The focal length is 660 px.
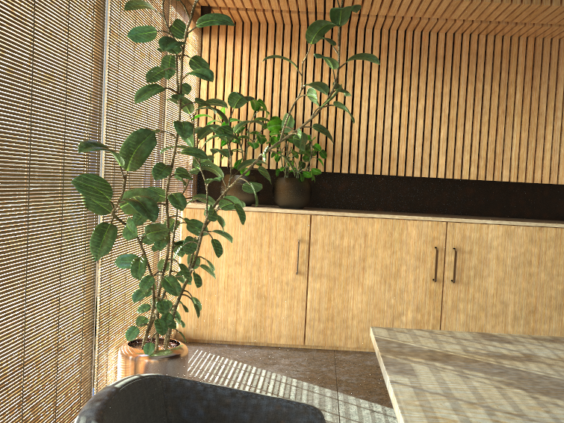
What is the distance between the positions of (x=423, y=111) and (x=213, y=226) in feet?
7.73

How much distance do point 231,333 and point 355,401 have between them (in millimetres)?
1767

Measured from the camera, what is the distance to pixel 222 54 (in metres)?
6.60

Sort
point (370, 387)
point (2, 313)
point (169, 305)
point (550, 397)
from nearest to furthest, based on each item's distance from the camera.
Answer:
point (550, 397) → point (2, 313) → point (169, 305) → point (370, 387)

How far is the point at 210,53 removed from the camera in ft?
22.3

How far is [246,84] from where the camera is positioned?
660 centimetres

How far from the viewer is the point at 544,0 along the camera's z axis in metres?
5.29

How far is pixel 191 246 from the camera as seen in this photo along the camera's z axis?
14.1 feet

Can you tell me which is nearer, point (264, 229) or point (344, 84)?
point (264, 229)

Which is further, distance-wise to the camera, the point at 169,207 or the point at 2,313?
the point at 169,207

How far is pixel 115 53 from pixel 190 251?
1.29 meters

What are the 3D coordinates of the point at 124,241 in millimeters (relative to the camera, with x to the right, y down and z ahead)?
(-1021, 192, 4362)

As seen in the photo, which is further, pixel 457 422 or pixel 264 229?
pixel 264 229

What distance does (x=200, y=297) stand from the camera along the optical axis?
240 inches

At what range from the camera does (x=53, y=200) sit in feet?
10.5

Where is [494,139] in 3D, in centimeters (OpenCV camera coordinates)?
(211, -71, 647)

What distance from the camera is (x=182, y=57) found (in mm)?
3582

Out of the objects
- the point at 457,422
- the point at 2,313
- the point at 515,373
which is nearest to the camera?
the point at 457,422

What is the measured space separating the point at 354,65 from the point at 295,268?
2209 millimetres

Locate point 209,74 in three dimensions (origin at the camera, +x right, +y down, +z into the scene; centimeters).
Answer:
(-38, -72, 352)

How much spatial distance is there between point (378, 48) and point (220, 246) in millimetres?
3257

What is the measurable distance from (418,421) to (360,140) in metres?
5.06

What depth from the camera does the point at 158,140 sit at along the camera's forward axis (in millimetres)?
5120
